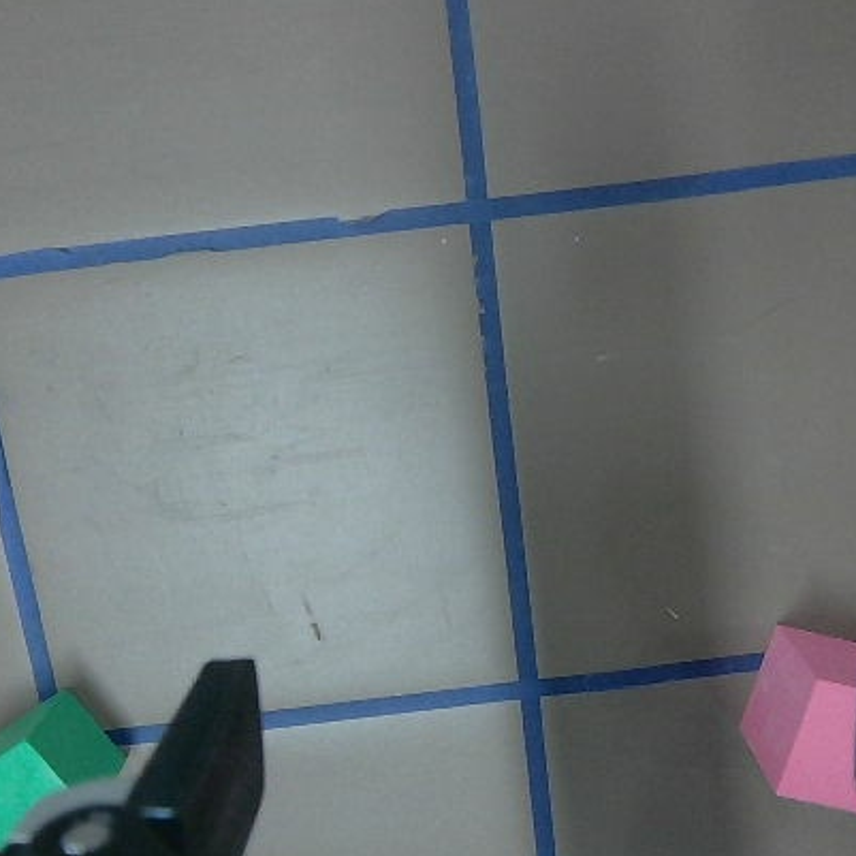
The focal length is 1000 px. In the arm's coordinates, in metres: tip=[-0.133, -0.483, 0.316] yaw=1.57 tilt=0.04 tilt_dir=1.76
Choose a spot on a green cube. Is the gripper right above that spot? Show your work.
Green cube: pixel (54, 750)
Where the gripper would land: (498, 382)
Gap right in the picture: about -0.209 m
Gap up in the picture: about -0.162 m
Picture right, in the arm's axes = (cos(yaw), sin(yaw)) = (cos(1.57), sin(1.57)) = (0.001, 1.000)
Picture up, in the arm's axes = (-sin(yaw), cos(yaw)) = (-1.000, 0.001)
Move = gap right * picture right + gap up * picture up = -0.209 * (0.001, 1.000) + (-0.162) * (-1.000, 0.001) = (0.162, -0.209) m
New position = tip + move = (-0.133, -0.483) + (0.162, -0.209) = (0.029, -0.692) m
Distance to move = sqrt(0.162^2 + (-0.209)^2) = 0.264 m
Lined up (within 0.02 m)? 0.264 >= 0.02, so no
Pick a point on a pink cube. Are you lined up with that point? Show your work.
Pink cube: pixel (799, 724)
Where the gripper would land: (498, 382)
Gap right in the picture: about 0.131 m
Gap up in the picture: about -0.149 m
Picture right, in the arm's axes = (cos(yaw), sin(yaw)) = (cos(1.57), sin(1.57)) = (0.001, 1.000)
Picture up, in the arm's axes = (-sin(yaw), cos(yaw)) = (-1.000, 0.001)
Move = gap right * picture right + gap up * picture up = 0.131 * (0.001, 1.000) + (-0.149) * (-1.000, 0.001) = (0.149, 0.131) m
New position = tip + move = (-0.133, -0.483) + (0.149, 0.131) = (0.016, -0.352) m
Distance to move = sqrt(0.149^2 + 0.131^2) = 0.198 m
Lined up (within 0.02 m)? 0.198 >= 0.02, so no
